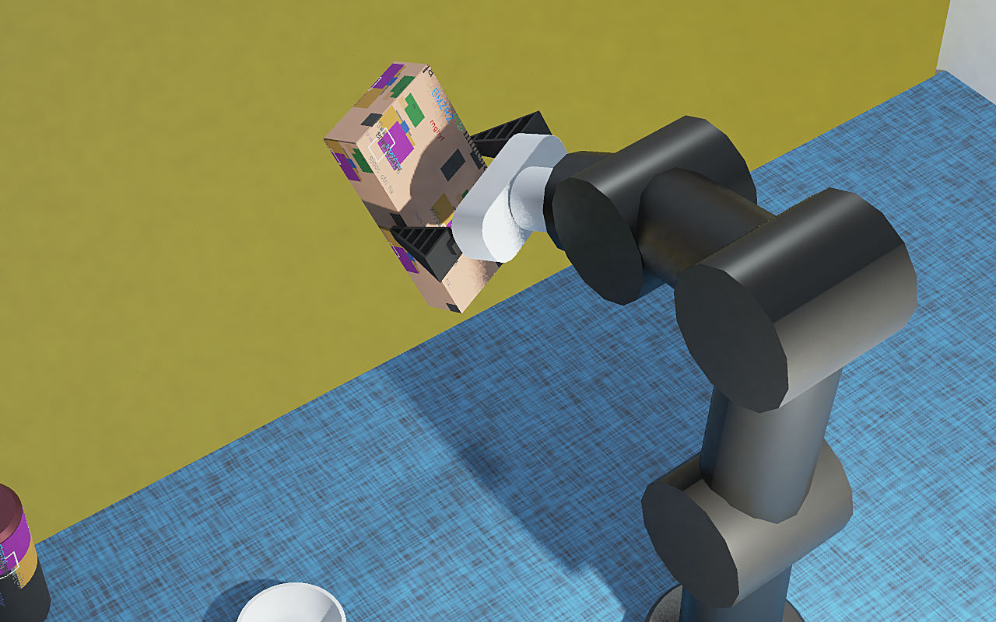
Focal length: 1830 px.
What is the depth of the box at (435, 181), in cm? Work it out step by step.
Physical size ≈ 9.7 cm
Edge pixels: (375, 220), (479, 154)
Apparent size = √((479 − 375)² + (220 − 154)²) = 123 px
Distance from the camera = focal length × physical size ÷ apparent size = 1830 × 9.7 ÷ 123 = 144.3 cm
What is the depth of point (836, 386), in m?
1.114
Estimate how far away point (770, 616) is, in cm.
127.4
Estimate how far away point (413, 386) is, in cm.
157.4
